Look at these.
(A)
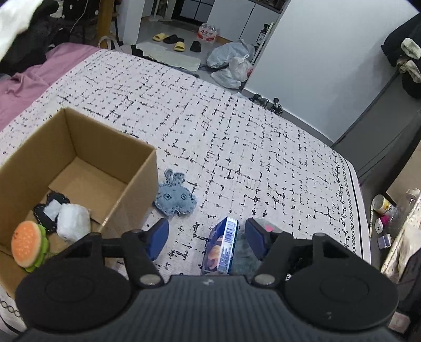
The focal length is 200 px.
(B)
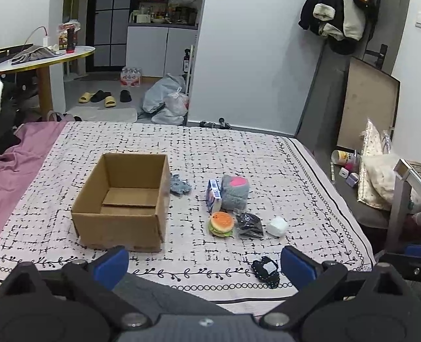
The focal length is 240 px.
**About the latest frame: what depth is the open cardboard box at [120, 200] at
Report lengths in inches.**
20.6 in

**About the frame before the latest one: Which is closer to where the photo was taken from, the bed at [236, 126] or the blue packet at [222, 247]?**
the blue packet

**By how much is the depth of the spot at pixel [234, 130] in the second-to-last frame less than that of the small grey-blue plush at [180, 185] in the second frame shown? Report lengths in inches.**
6.1 in

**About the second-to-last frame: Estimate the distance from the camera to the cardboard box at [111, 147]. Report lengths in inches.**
8.3 in

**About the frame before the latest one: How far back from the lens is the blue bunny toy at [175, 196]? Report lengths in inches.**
10.3 in

